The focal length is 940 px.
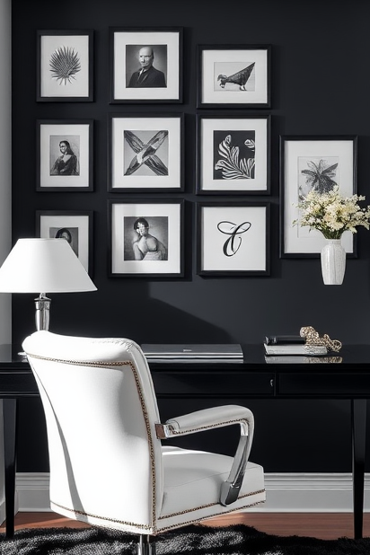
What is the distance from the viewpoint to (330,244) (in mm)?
4053

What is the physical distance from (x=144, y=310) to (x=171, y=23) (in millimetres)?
1358

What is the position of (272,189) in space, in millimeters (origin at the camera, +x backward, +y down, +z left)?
(-4421, -412, -413)

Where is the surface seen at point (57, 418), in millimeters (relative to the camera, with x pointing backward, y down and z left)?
(-2919, 437, 398)

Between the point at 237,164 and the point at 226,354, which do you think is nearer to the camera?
the point at 226,354

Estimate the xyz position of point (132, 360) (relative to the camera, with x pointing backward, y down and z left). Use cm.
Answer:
(-265, 24, 15)

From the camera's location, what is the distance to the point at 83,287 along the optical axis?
353 cm

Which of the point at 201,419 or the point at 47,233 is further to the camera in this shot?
the point at 47,233

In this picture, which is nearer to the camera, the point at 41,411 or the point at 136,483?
the point at 136,483

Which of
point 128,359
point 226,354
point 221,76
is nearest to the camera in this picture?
point 128,359

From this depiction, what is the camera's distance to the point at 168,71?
4403 millimetres

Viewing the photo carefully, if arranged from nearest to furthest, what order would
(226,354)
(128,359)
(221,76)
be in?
(128,359) < (226,354) < (221,76)

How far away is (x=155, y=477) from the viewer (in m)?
2.76

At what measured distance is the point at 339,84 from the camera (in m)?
4.42

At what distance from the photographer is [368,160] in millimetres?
4428

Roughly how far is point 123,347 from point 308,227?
192cm

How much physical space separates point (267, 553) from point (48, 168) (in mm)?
2020

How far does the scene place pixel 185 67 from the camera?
4410 mm

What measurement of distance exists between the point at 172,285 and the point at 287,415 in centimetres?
82

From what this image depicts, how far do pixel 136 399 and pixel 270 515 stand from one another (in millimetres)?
1859

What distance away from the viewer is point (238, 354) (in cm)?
331

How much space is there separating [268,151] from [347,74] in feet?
1.70

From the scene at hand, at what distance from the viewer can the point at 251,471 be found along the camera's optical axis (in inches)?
118
